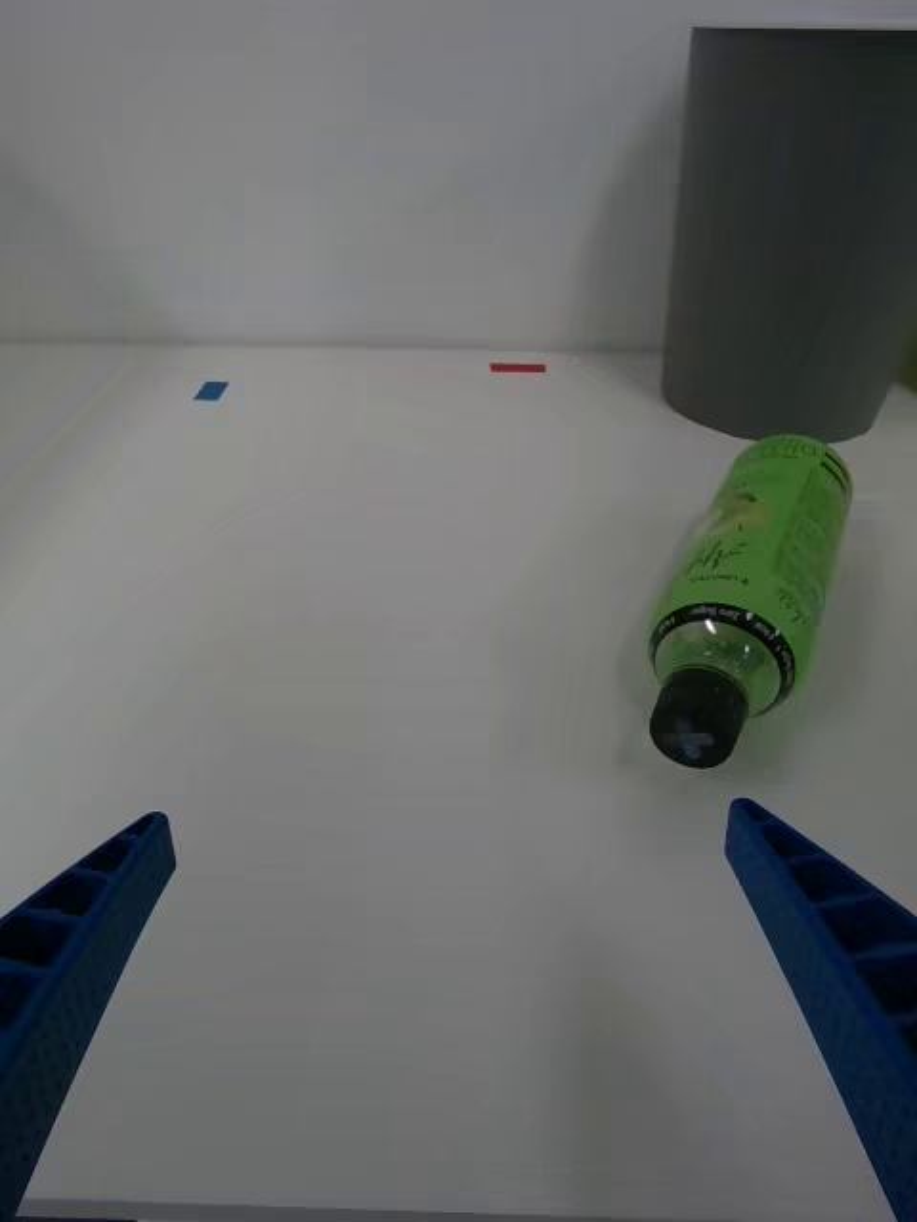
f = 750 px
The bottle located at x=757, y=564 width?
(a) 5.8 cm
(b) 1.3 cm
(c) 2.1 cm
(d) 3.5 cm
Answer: a
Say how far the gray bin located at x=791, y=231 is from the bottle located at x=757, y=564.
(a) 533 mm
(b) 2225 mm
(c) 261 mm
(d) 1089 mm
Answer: c
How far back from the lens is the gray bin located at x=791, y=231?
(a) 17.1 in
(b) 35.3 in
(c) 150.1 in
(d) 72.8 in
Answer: a
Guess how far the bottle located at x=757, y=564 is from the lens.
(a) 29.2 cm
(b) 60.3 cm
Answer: a
